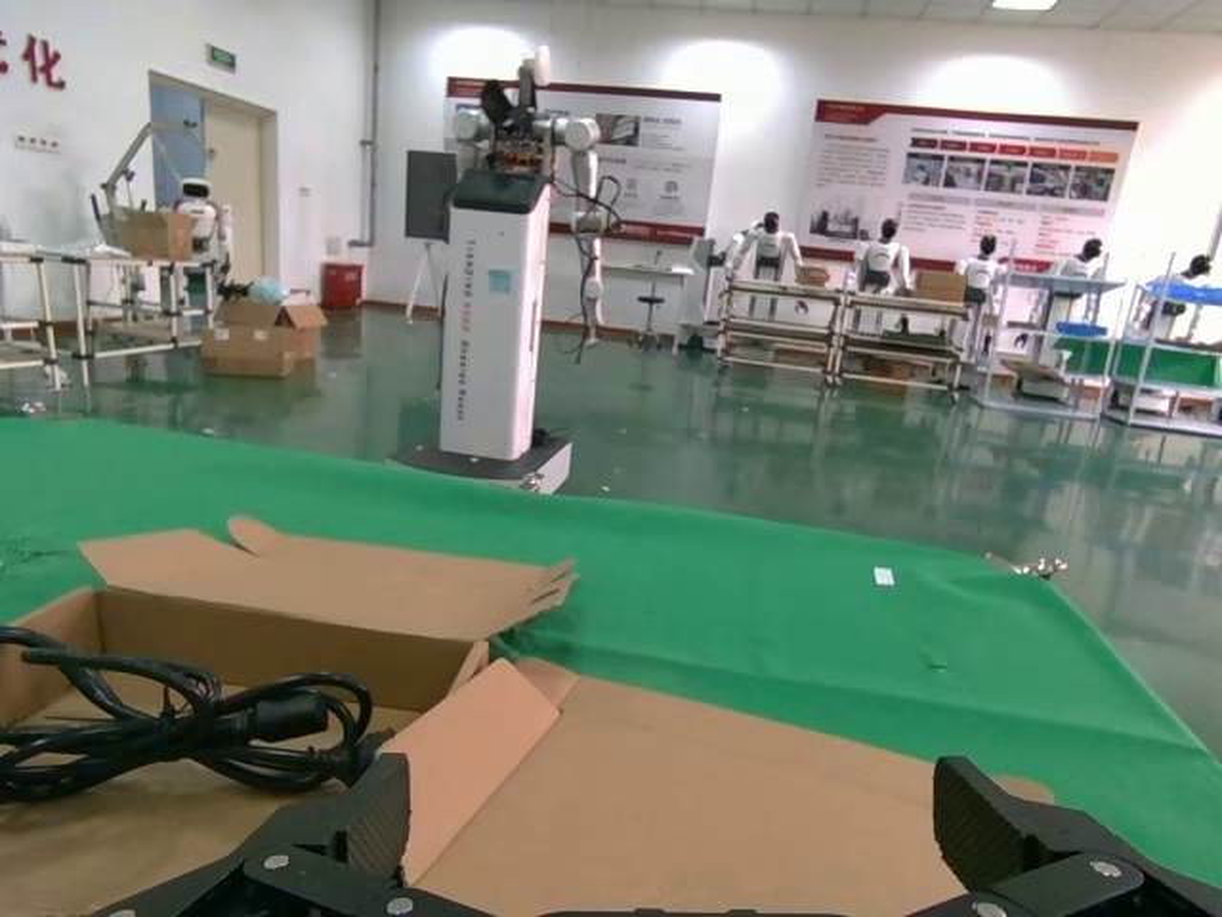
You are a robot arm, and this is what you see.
Check whether the width of the box at (149, 234) is under 20 centimeters. -> no
What's the distance from my viewpoint to the box at (149, 234)? -> approximately 470 centimeters
